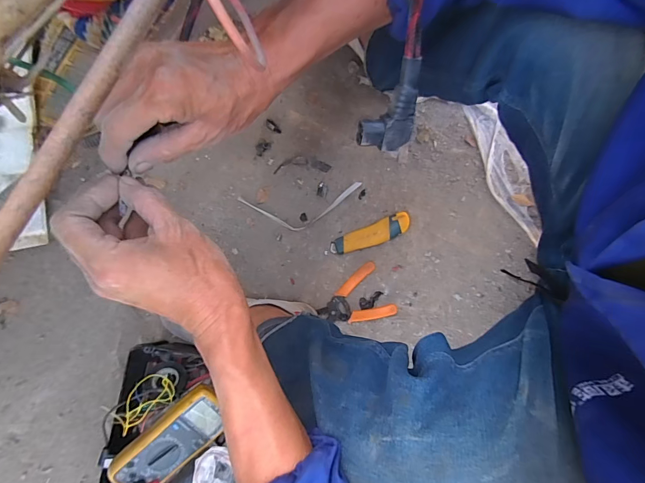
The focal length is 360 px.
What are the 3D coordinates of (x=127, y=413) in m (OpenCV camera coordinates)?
(-0.284, 0.254, 0.569)

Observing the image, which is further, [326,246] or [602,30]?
[326,246]

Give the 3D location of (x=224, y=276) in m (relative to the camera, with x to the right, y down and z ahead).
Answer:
(-0.075, 0.027, 0.294)

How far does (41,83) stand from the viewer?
0.805 metres

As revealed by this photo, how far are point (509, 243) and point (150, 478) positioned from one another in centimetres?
71.1

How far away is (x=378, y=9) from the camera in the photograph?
0.284 metres

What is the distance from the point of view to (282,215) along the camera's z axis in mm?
724

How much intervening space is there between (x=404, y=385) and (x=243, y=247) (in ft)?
1.691

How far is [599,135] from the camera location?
1.045 ft

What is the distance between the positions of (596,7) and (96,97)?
0.308 metres

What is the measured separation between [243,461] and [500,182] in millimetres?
618

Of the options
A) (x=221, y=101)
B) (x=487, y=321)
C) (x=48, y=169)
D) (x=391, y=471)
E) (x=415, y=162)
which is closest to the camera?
(x=48, y=169)

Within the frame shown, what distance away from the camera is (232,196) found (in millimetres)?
752

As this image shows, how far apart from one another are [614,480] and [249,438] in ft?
0.733

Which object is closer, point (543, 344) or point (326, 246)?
point (543, 344)

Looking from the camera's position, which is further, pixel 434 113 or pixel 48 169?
pixel 434 113

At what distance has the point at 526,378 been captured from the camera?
28.1cm

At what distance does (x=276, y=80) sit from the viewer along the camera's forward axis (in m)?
0.297

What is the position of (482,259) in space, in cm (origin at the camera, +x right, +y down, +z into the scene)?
(29.7, 3.2, 64.9)

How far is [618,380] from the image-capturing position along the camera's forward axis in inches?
9.83

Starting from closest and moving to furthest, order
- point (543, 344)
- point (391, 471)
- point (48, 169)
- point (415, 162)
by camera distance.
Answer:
1. point (48, 169)
2. point (391, 471)
3. point (543, 344)
4. point (415, 162)

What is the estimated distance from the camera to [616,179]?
0.265 metres

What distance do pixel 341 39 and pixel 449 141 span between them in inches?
18.14
